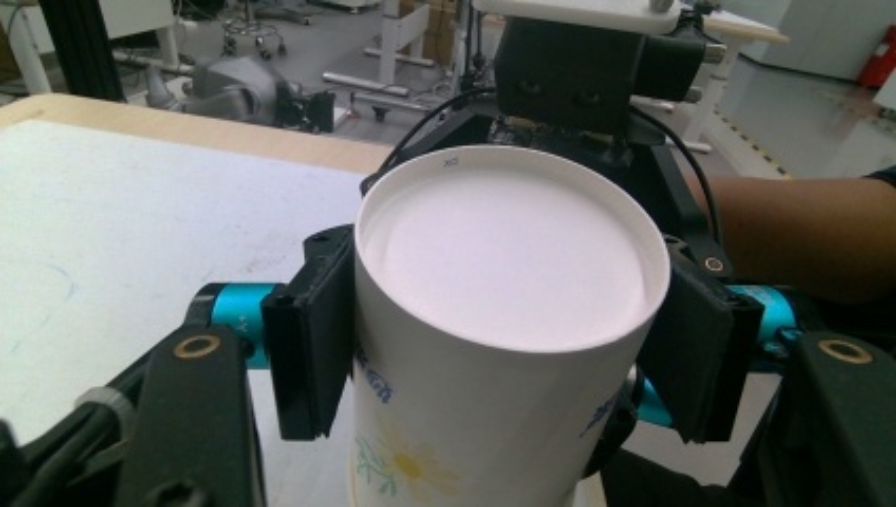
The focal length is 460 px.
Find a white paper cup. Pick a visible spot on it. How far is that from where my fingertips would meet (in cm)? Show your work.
Where the fingertips would meet: pixel (487, 283), depth ≈ 11.4 cm
White paper cup: pixel (512, 267), depth ≈ 8.4 cm
Ahead = object depth - fingertip depth = 8.4 - 11.4 = -3.0 cm
Right of the fingertips ≈ 0.2 cm
Down from the fingertips ≈ -0.5 cm
Distance = √(ahead² + right² + down²) = √((-3.0)² + 0.2² + (-0.5)²) = 3.0 cm
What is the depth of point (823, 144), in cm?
309.0
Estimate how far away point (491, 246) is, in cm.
8.7
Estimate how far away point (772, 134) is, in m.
3.093
